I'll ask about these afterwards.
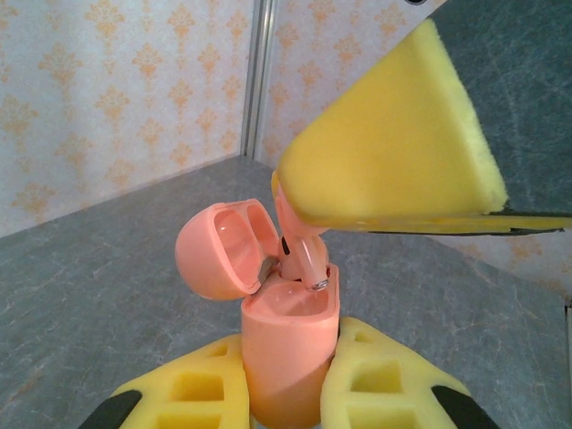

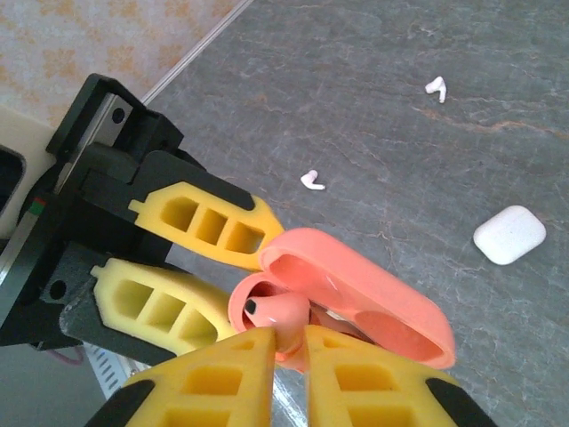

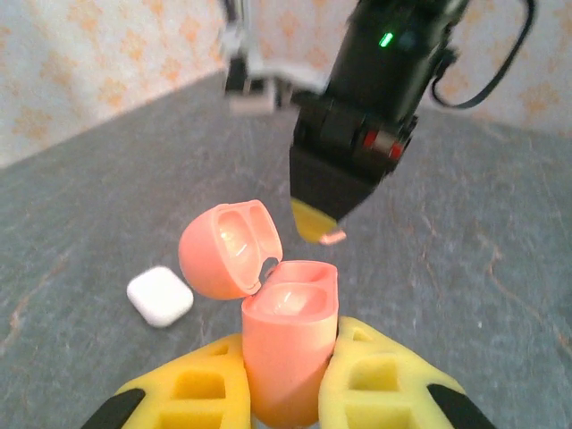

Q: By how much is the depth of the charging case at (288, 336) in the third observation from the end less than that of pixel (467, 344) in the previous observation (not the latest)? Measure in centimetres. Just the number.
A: 27
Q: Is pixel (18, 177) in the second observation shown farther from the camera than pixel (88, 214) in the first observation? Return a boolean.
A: false
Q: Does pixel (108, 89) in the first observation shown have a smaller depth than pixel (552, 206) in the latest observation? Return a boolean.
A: false
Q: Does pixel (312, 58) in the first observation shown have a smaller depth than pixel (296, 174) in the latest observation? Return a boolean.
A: false
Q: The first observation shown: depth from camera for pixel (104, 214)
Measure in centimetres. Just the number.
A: 59
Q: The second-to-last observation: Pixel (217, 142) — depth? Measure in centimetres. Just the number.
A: 52
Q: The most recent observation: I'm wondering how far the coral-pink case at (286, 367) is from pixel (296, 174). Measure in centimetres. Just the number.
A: 17
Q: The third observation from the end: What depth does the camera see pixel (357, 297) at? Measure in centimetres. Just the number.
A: 51
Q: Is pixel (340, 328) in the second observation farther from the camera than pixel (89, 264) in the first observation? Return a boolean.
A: false
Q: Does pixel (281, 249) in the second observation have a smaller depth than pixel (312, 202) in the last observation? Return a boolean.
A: true
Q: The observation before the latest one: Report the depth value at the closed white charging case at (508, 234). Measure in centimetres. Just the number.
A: 34
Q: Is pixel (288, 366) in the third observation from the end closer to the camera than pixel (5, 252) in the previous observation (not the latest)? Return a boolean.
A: true
